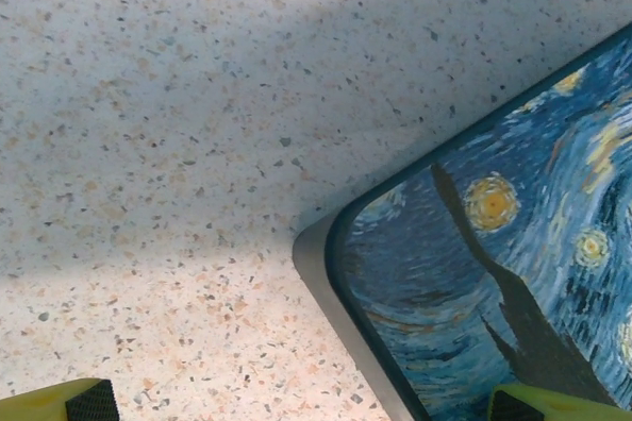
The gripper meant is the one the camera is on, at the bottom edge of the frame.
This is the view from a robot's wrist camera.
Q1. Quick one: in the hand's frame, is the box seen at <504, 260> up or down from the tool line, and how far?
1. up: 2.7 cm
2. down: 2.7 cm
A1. 1. up: 2.7 cm

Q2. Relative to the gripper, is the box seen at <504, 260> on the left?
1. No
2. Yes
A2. 1. No

